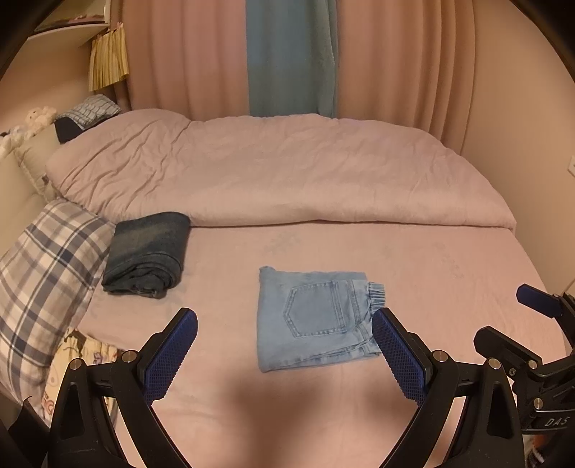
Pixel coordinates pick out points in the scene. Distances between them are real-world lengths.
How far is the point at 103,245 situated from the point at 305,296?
560 millimetres

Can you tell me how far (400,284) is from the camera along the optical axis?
0.42 m

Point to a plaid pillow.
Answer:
[47,273]

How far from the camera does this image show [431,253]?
0.47 m

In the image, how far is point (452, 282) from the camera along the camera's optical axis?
40.7 cm

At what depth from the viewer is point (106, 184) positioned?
20.73 inches

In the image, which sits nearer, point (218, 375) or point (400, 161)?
point (218, 375)

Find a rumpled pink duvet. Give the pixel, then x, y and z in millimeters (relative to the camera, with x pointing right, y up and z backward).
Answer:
[272, 169], at (-36, 223, -631)

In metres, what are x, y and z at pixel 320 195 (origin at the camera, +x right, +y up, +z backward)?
(0.087, 0.119, -0.527)

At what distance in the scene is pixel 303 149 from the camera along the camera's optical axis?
73.0 centimetres

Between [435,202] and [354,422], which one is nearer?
[354,422]

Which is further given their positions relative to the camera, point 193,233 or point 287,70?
point 287,70

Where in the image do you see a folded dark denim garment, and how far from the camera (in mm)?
(147, 259), 385 mm

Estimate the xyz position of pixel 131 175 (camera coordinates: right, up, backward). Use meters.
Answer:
(-0.527, 0.234, -0.599)

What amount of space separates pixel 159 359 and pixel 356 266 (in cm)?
44.4

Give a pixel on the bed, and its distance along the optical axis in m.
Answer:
(431, 273), 0.434 m

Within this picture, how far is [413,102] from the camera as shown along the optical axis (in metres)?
0.89

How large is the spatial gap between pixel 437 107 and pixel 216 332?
152.3cm

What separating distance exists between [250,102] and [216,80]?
23.7 centimetres

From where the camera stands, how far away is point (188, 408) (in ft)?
0.86

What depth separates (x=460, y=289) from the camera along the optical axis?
1.282ft
